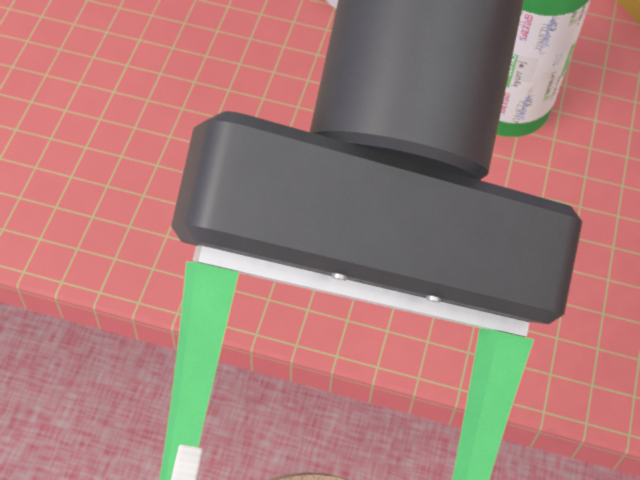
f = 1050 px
**Question:** In this picture, how far from the camera is the point at (230, 259) (centimetres)?
**Answer:** 33.3 centimetres

**Question:** How far would I have to move to get from the point at (230, 259) to the point at (460, 3) in a straight line (centimetres)?
**Answer:** 10.8 centimetres

**Question:** Estimate the true distance between the point at (336, 141) and the point at (524, 47). Report lengths in centimetres.
**Answer:** 31.7 centimetres

**Question:** Find the depth of the point at (336, 141). Report lengths in centimetres.
**Answer:** 33.3 centimetres

